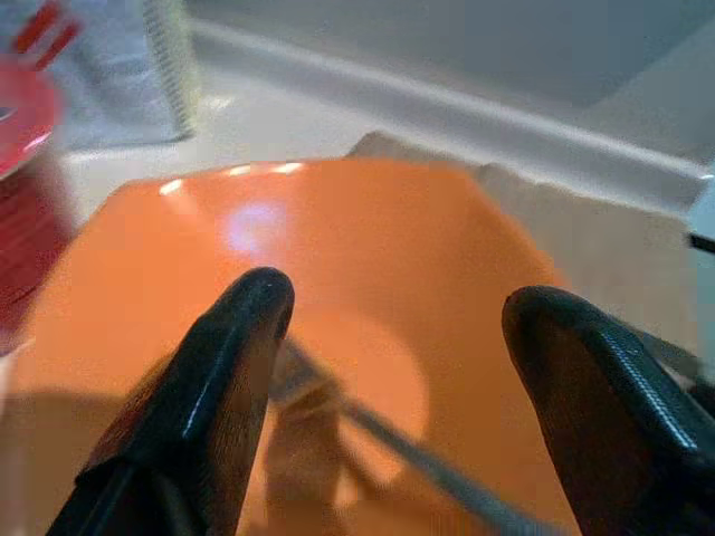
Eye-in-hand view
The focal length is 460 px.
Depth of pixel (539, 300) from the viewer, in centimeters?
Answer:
8.9 cm
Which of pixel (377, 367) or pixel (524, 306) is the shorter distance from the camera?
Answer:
pixel (524, 306)
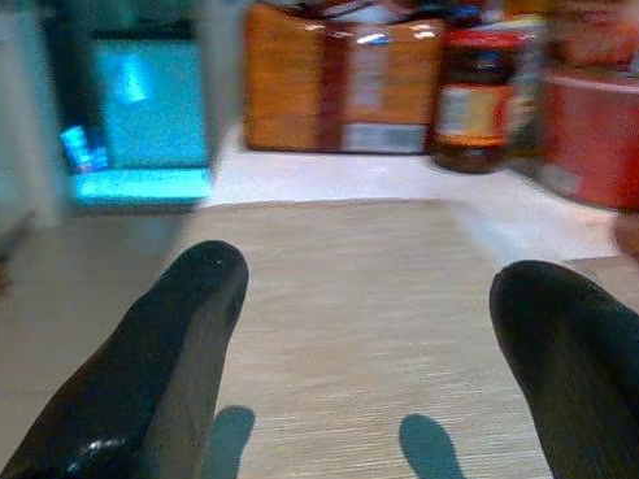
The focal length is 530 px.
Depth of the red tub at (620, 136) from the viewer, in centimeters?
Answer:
32.9 cm
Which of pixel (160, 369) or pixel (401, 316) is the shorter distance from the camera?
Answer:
pixel (160, 369)
